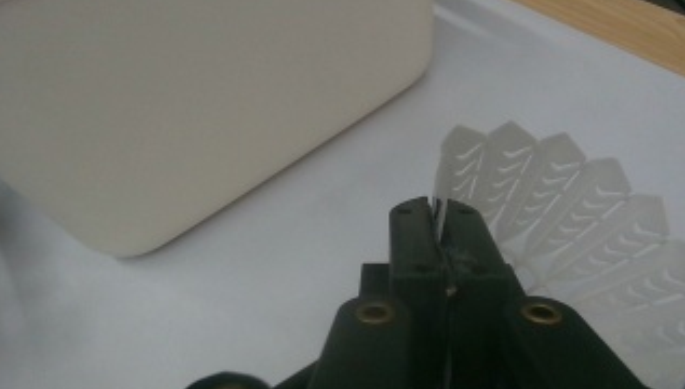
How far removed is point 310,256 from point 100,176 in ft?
0.341

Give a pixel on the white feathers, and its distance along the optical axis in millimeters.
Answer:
(584, 223), 161 millimeters

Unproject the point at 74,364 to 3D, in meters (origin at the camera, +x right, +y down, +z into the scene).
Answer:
(-0.130, 0.083, 0.236)

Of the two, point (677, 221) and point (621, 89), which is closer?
point (677, 221)

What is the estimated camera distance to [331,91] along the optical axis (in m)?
0.265

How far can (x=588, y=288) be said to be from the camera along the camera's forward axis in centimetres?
16.1

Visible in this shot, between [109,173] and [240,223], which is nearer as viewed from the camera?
[109,173]

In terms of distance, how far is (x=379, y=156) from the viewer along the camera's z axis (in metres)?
0.288

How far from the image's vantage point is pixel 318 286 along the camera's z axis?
240 millimetres

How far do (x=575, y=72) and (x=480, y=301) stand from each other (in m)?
0.287

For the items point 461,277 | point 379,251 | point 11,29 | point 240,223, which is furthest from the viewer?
point 240,223

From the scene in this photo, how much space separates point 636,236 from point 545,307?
0.371 feet

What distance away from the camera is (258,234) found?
0.875 feet

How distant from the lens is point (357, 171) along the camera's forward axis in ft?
0.930

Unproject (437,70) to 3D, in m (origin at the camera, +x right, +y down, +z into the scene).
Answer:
(0.068, -0.087, 0.330)

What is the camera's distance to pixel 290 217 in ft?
0.886

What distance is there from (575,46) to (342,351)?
334 mm

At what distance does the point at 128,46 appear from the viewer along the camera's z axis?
0.184m
